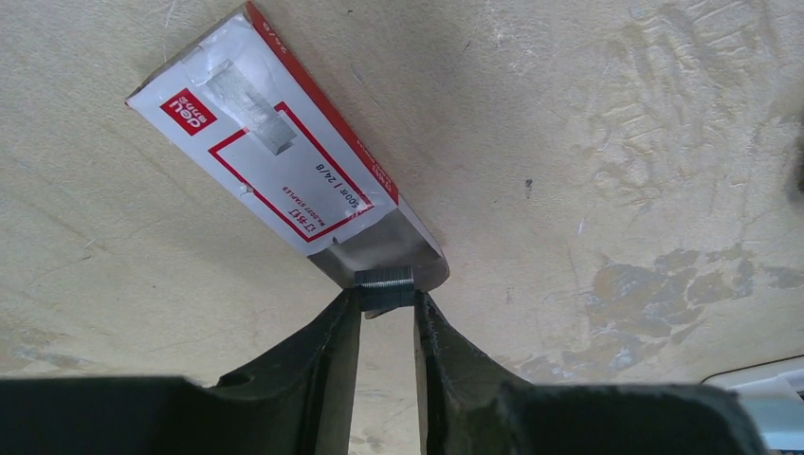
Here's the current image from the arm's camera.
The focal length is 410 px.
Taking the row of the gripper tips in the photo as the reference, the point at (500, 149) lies above it.
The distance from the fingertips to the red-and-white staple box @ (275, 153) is 65 mm.
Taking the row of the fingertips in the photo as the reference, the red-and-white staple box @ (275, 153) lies above it.
